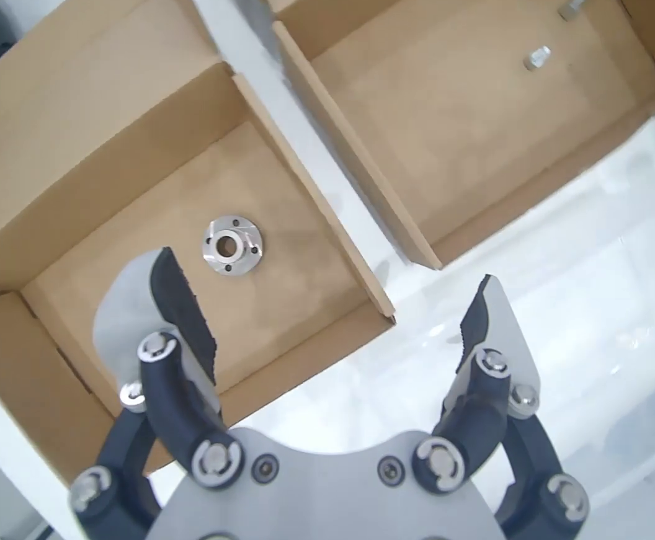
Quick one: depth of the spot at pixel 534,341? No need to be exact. About 0.29m.
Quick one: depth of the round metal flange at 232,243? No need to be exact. About 0.27m.
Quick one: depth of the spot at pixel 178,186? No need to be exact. About 0.27m.
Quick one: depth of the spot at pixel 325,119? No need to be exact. About 0.23m.
